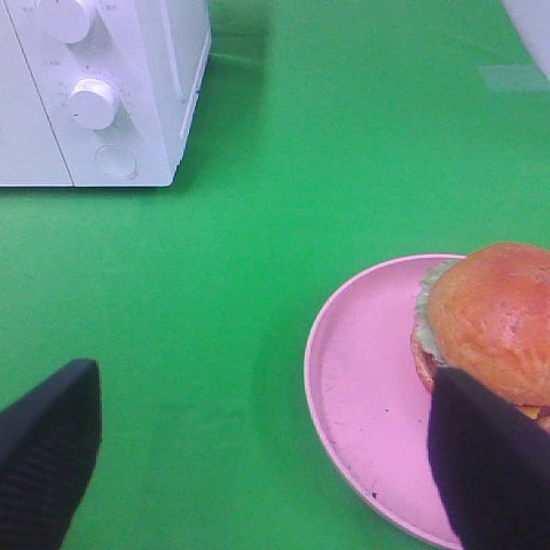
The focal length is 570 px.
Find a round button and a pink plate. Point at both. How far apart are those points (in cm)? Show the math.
Round button: pixel (68, 20), depth ≈ 39.7 cm
Pink plate: pixel (368, 398), depth ≈ 39.0 cm
Gap in the image plane ≈ 33.0 cm
Depth gap = 39.7 - 39.0 = 0.7 cm
Straight-line distance = √(gap in the image plane² + depth gap²) = √(33.0² + 0.7²) = 33.0 cm
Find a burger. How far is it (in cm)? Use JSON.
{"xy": [511, 314], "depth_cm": 31.7}
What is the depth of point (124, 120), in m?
0.472
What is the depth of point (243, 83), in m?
0.660
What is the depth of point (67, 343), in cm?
43.5
